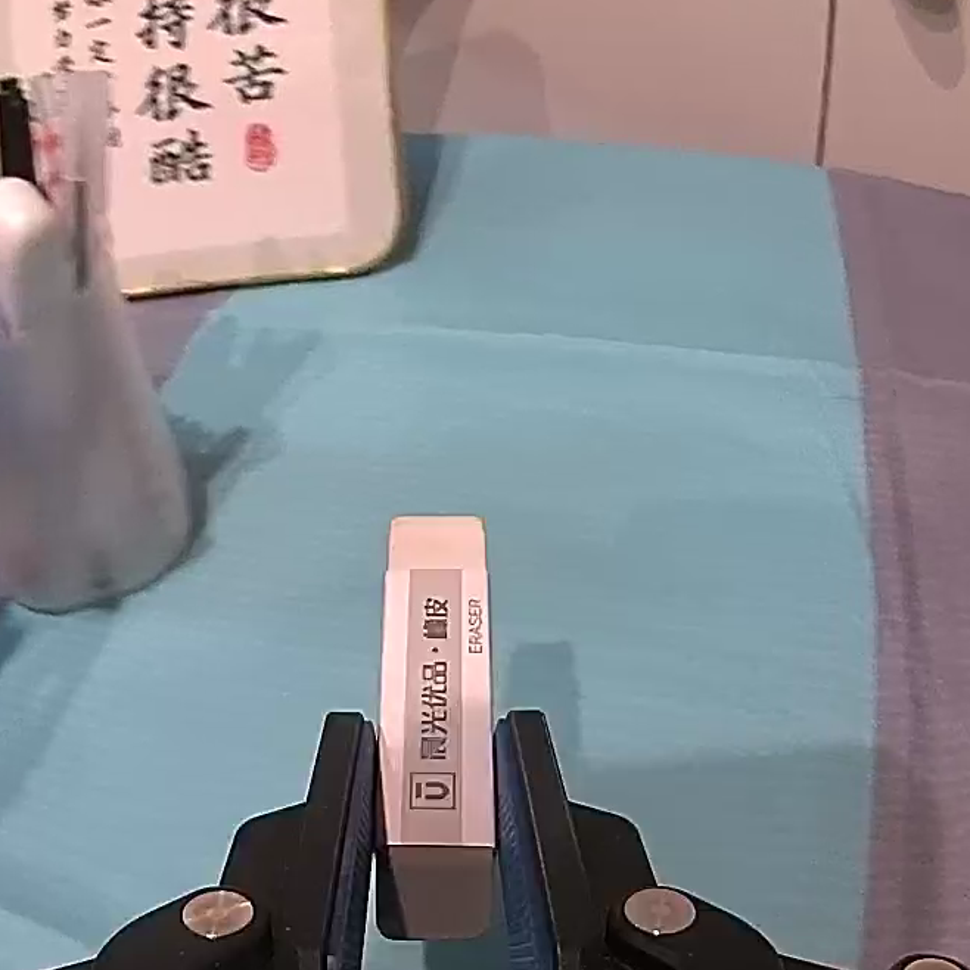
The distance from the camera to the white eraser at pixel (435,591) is 0.137 m.
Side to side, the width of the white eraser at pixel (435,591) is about 0.015 m.
